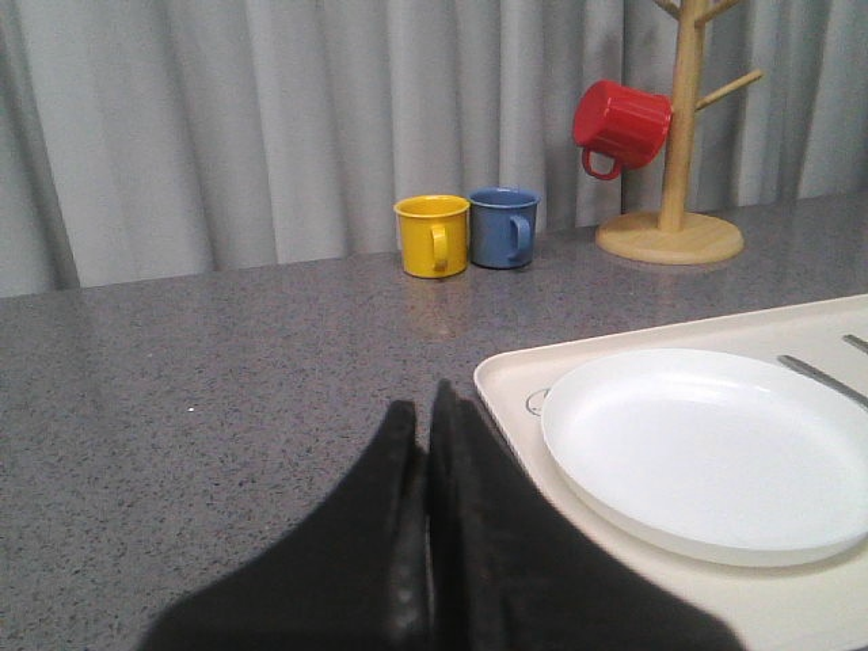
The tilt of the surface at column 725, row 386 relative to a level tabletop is 28°.
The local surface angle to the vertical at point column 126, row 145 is 1°.
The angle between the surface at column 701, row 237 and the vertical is 88°.
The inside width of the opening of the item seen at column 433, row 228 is 68 millimeters.
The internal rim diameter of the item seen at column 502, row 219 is 69 millimeters.
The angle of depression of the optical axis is 25°.
